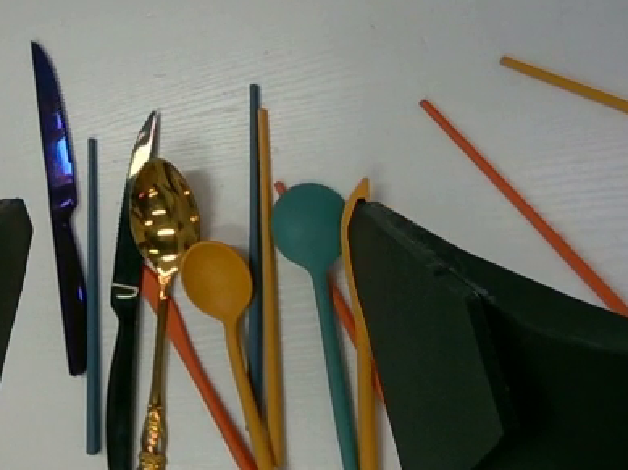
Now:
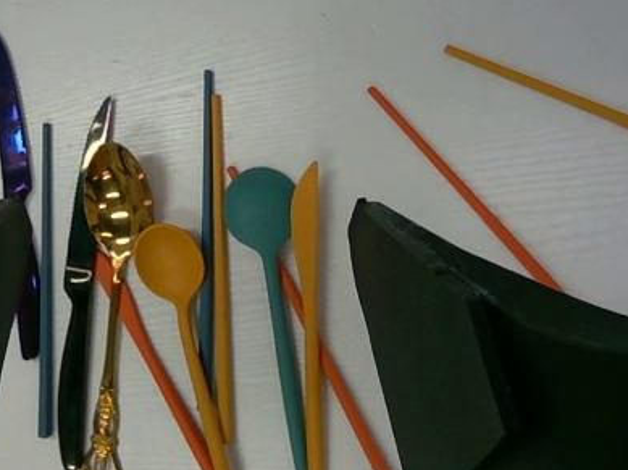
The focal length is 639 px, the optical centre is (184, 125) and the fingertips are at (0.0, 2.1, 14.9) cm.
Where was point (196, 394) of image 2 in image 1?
[245, 414]
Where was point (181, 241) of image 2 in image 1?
[228, 258]
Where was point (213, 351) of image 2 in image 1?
[263, 370]
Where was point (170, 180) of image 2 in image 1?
[216, 196]
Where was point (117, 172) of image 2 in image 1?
[163, 189]
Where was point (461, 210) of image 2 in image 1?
[521, 228]
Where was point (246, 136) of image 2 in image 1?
[293, 151]
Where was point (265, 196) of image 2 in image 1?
[314, 212]
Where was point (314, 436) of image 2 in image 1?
[368, 461]
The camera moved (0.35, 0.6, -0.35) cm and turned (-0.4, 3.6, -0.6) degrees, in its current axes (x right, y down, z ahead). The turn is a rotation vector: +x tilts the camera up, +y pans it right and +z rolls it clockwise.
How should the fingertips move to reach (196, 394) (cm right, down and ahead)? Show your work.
Same point in image 1: (245, 414)
Lens distortion: small
Corrected for the turn = (245, 414) rotated by (0.4, -3.6, 0.6) degrees = (202, 408)
Shift in y = 408 − 394 = 14 px
Pixels from centre = 408 − 125 = 283 px
Depth = (focal length × move down − pixels from centre × move ahead) ÷ shift = (639 × 0.6 − 283 × (-0.35)) ÷ 14 = (383.4 − (-99.05)) ÷ 14 = 482.45 ÷ 14 = 34.5 cm
Right of the camera = (x − centre x) × depth ÷ focal length = (196 − 184) × 34.5 ÷ 639 = 0.6 cm
Down from the camera = (y − centre y) × depth ÷ focal length = (394 − 125) × 34.5 ÷ 639 = 14.5 cm
Offset = (right, down, depth) − fingertips = (0.6, 14.5, 34.5) − (0.0, 2.1, 14.9) = (0.6, 12.4, 19.6) cm
Between the fingers? no
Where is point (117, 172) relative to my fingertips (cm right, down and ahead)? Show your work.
Same point in image 1: (163, 189)
Lens distortion: small
Corrected for the turn = (163, 189) rotated by (0.4, -3.6, 0.6) degrees = (122, 184)
Shift in y = 184 − 172 = 12 px
Pixels from centre = 184 − 125 = 59 px
Depth = (focal length × move down − pixels from centre × move ahead) ÷ shift = (639 × 0.6 − 59 × (-0.35)) ÷ 12 = (383.4 − (-20.65)) ÷ 12 = 404.05 ÷ 12 = 33.7 cm
Right of the camera = (x − centre x) × depth ÷ focal length = (117 − 184) × 33.7 ÷ 639 = -3.5 cm
Down from the camera = (y − centre y) × depth ÷ focal length = (172 − 125) × 33.7 ÷ 639 = 2.5 cm
Offset = (right, down, depth) − fingertips = (-3.5, 2.5, 33.7) − (0.0, 2.1, 14.9) = (-3.5, 0.4, 18.8) cm
Between the fingers? no
